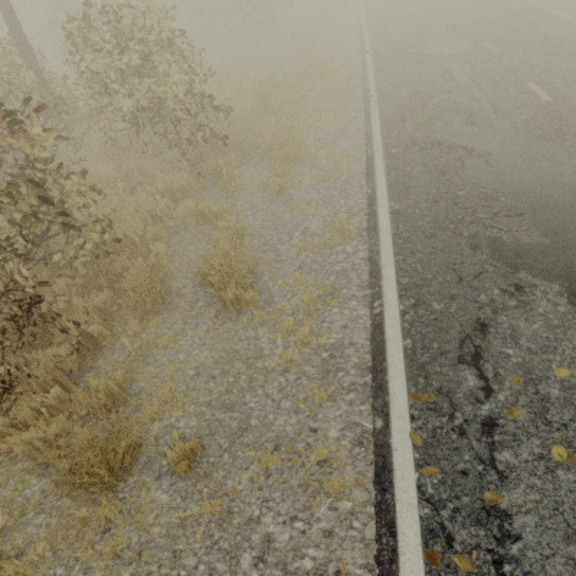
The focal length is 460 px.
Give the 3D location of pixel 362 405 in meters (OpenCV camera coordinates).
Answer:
(0.72, 1.15, 4.31)

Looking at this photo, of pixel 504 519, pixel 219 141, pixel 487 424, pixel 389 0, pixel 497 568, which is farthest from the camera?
pixel 389 0

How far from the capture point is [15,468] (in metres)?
4.45

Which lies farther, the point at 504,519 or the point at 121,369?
the point at 121,369

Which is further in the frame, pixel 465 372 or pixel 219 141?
pixel 219 141

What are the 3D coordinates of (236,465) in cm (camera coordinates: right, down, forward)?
(-46, 161, 400)

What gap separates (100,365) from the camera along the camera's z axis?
5.48 m

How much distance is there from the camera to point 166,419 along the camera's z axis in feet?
15.0

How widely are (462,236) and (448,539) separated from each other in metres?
4.22

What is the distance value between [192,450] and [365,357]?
6.54 feet

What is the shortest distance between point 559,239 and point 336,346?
324 cm

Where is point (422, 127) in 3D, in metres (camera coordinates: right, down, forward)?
(2.81, -3.24, 9.89)

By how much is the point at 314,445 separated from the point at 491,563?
5.65 feet

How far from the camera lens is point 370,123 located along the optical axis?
35.4 ft

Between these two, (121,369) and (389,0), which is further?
(389,0)

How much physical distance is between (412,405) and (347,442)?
69cm

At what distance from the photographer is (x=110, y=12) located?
9.24 m

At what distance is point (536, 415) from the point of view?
3.71 meters

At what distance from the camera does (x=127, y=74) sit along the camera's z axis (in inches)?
400

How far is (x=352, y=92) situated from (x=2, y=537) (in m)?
12.7

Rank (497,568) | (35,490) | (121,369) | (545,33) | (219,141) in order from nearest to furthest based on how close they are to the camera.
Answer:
(497,568) < (35,490) < (121,369) < (219,141) < (545,33)

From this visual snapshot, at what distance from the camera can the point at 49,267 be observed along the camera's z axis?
7.07 metres

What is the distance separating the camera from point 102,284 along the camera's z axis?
22.4 ft
